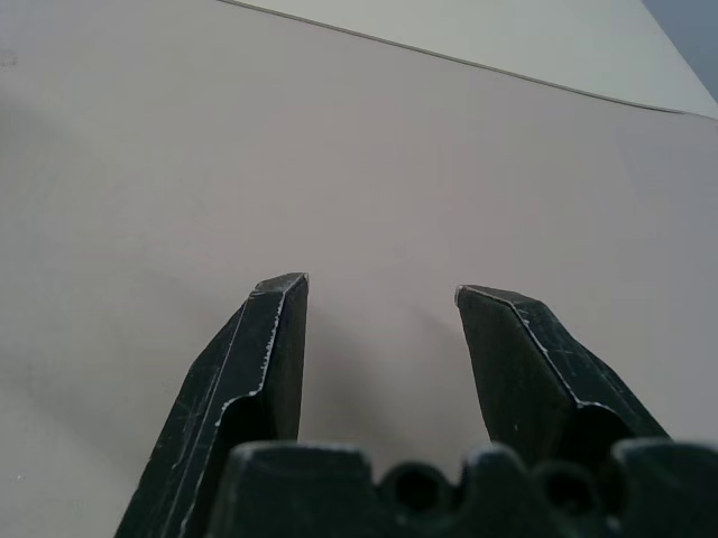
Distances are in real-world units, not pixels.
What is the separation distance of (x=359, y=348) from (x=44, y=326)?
2.99 inches

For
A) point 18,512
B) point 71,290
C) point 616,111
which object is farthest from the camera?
point 616,111

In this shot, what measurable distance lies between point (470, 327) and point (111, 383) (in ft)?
0.274

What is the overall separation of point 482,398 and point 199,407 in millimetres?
55

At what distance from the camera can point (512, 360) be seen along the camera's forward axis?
0.074 meters

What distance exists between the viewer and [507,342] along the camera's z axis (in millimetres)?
76

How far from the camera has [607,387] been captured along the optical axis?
0.061 meters

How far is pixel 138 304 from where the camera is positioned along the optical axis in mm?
113

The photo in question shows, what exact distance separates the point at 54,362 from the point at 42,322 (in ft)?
0.036

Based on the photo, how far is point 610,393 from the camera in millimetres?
61

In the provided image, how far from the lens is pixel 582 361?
65 millimetres

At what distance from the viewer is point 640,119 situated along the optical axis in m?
0.234

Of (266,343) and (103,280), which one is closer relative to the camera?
(266,343)

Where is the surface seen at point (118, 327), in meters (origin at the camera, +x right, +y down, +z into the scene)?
(-0.058, 0.015, 0.109)

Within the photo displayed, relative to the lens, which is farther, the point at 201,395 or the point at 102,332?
the point at 102,332

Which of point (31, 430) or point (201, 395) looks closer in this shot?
point (201, 395)

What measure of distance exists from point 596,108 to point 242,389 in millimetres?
240

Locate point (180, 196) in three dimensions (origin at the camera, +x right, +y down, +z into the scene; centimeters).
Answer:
(-5.1, -2.1, 13.2)

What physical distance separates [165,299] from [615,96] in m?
0.247

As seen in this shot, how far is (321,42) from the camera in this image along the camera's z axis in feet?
0.620

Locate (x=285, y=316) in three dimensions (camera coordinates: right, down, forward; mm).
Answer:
(-11, 8, 73)

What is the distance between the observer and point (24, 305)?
0.105 m

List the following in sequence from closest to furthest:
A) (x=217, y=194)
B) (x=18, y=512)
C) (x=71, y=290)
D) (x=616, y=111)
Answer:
(x=18, y=512) < (x=71, y=290) < (x=217, y=194) < (x=616, y=111)
